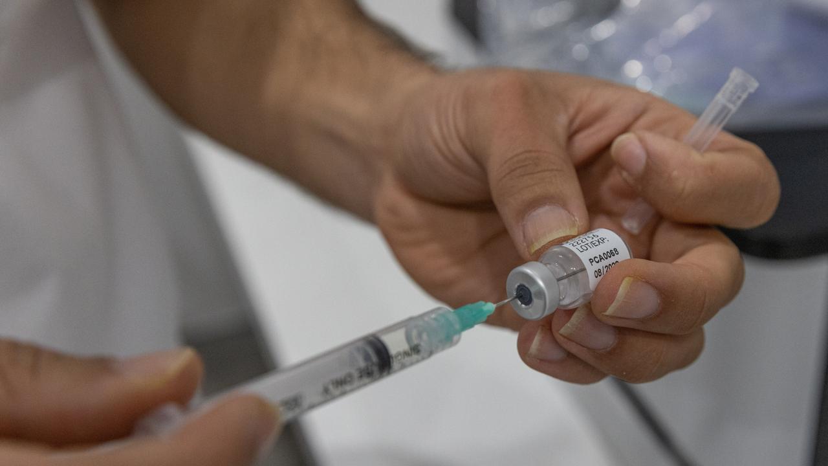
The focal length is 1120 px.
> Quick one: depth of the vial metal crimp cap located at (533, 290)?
0.276 metres
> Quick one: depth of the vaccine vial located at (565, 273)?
0.278 metres
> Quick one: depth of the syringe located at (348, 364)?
0.282 metres
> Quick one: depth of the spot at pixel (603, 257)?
0.284 metres
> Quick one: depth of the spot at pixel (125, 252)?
0.401 metres
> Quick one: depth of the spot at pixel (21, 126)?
0.356 metres
